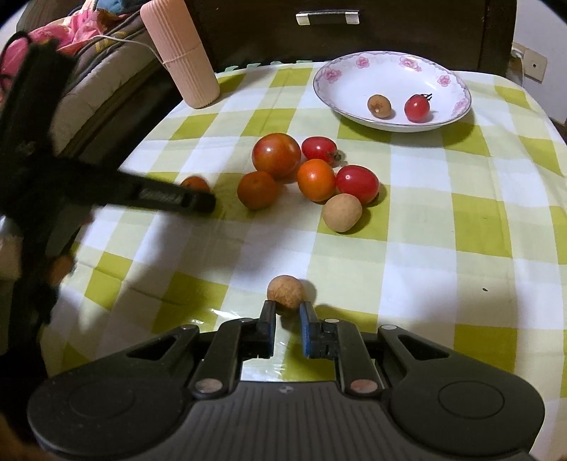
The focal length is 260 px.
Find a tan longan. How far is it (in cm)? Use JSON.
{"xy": [342, 212], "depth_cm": 18.6}
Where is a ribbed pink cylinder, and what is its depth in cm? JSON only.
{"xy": [181, 53], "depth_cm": 25.4}
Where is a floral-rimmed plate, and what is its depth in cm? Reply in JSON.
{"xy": [457, 82], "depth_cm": 21.8}
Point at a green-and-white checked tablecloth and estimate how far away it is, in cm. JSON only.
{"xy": [443, 220], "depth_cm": 18.6}
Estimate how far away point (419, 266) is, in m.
0.175
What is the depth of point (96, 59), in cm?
23.6
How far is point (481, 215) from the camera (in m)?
0.178
